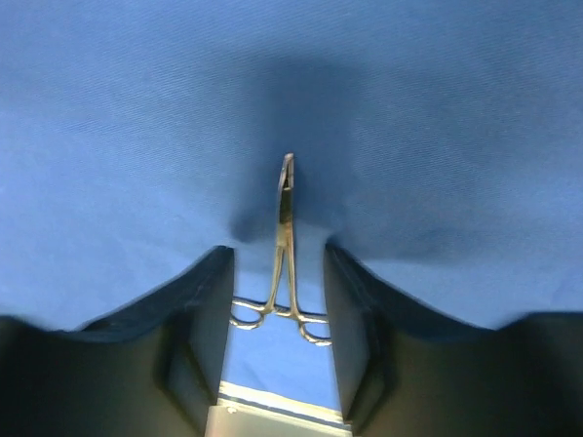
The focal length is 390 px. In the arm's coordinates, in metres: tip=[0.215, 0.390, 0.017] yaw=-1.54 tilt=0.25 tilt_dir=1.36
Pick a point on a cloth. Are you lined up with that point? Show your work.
Cloth: pixel (141, 99)
Where the gripper would land: (274, 244)
Gap right in the picture ≈ -0.040 m
Gap up in the picture ≈ 0.058 m
Picture right, in the arm's axes = (cos(yaw), sin(yaw)) = (cos(-1.54), sin(-1.54)) = (0.031, -1.000)
Picture up, in the arm's axes = (-sin(yaw), cos(yaw)) = (1.000, 0.031)
Move = gap right · picture right + gap up · picture up = -0.040 · (0.031, -1.000) + 0.058 · (1.000, 0.031) = (0.057, 0.042) m
Goal = tip + move = (0.215, 0.390) + (0.057, 0.042) = (0.272, 0.432) m
Length of the move = √(0.057² + 0.042²) = 0.071 m
Lined up (within 0.02 m)? 0.071 ≥ 0.02, so no
